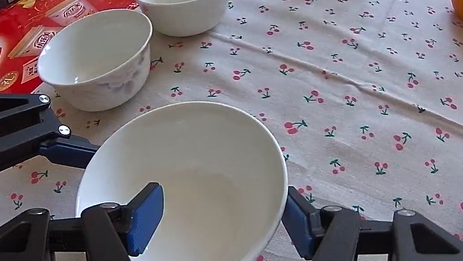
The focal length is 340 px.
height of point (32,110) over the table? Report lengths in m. 0.083
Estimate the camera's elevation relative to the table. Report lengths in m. 0.202
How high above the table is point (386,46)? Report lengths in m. 0.000
